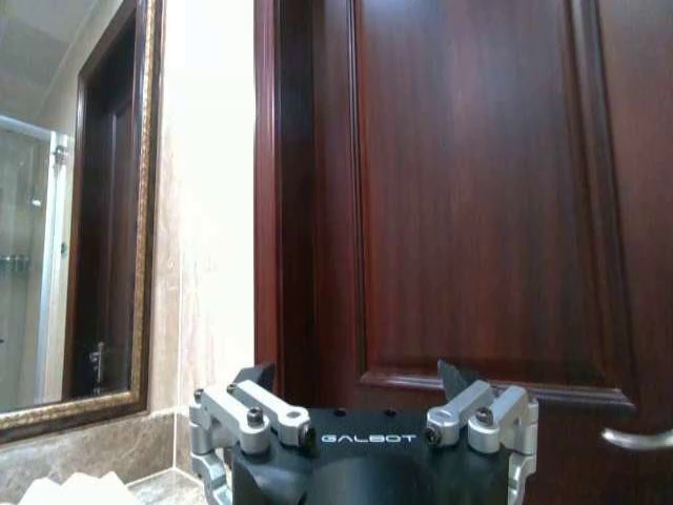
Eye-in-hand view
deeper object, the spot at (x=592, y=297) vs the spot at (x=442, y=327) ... the spot at (x=442, y=327)
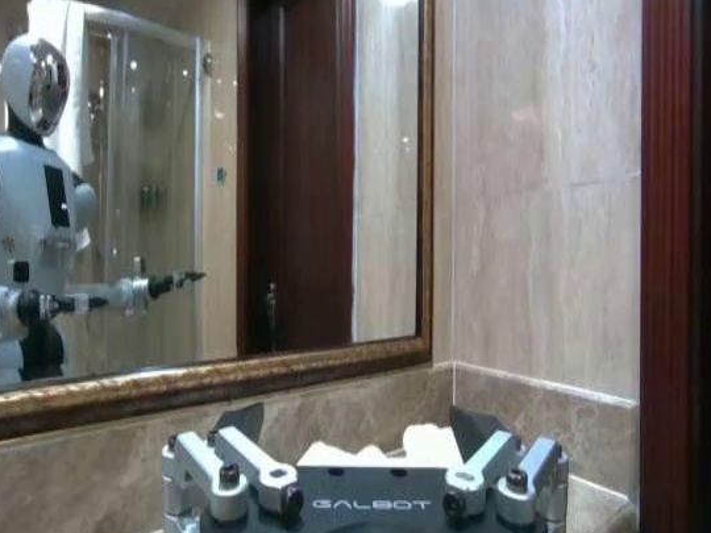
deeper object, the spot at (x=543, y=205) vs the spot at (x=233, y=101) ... the spot at (x=233, y=101)
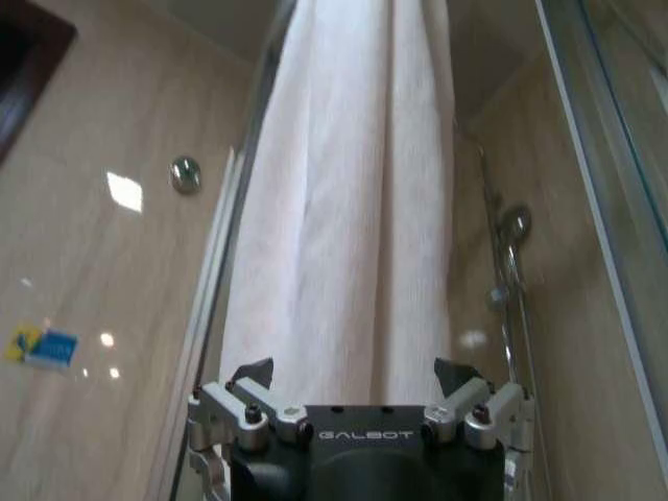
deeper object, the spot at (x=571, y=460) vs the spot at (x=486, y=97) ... the spot at (x=486, y=97)
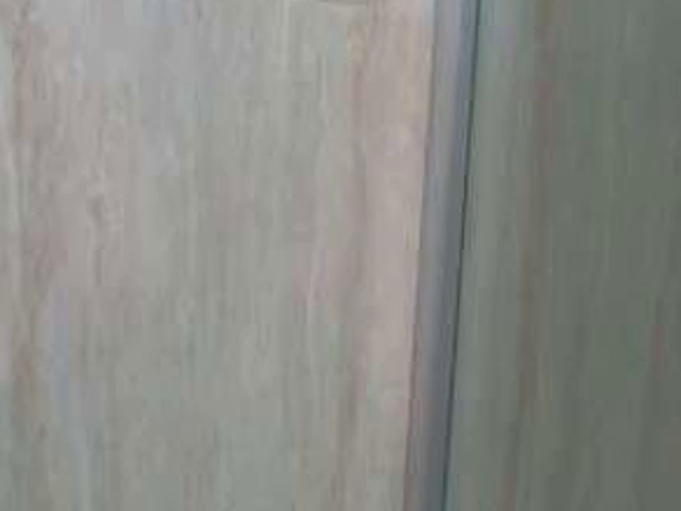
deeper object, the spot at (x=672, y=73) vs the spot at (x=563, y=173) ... the spot at (x=563, y=173)
